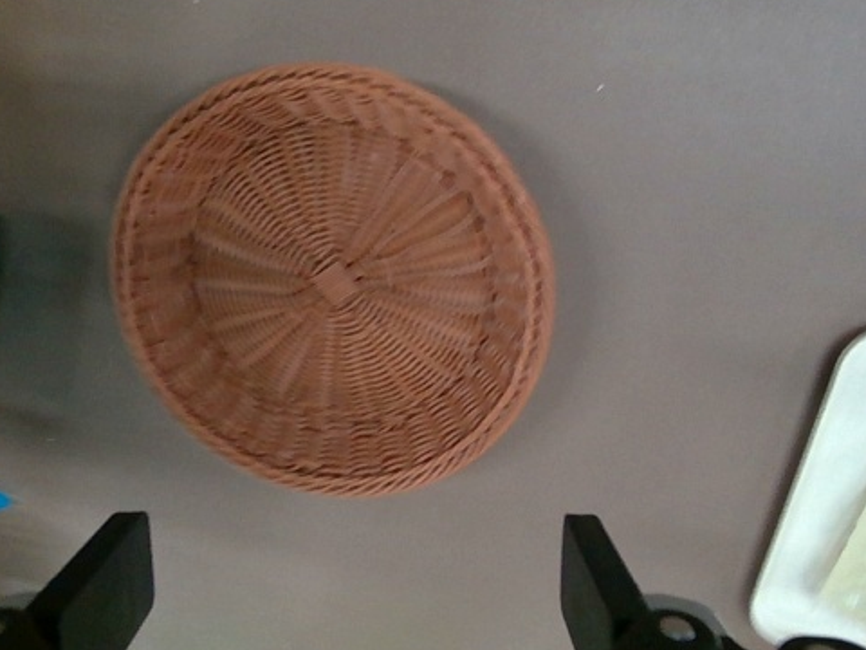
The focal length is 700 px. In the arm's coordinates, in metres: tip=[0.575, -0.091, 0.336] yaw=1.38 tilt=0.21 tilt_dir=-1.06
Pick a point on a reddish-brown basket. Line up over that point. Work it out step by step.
Reddish-brown basket: at (334, 278)
Where the gripper would land: (468, 237)
Gap right in the picture ≈ -0.094 m
Gap up in the picture ≈ -0.031 m
Picture right, in the arm's axes = (cos(yaw), sin(yaw)) = (cos(1.38), sin(1.38)) = (0.190, 0.982)
Picture up, in the arm's axes = (-sin(yaw), cos(yaw)) = (-0.982, 0.190)
Move = gap right * picture right + gap up * picture up = -0.094 * (0.190, 0.982) + (-0.031) * (-0.982, 0.190) = (0.013, -0.098) m
Target = tip + move = (0.575, -0.091) + (0.013, -0.098) = (0.588, -0.189) m
Length of the move = sqrt(0.013^2 + (-0.098)^2) = 0.099 m
Lined up to begin with (within 0.02 m)? 0.099 >= 0.02, so no
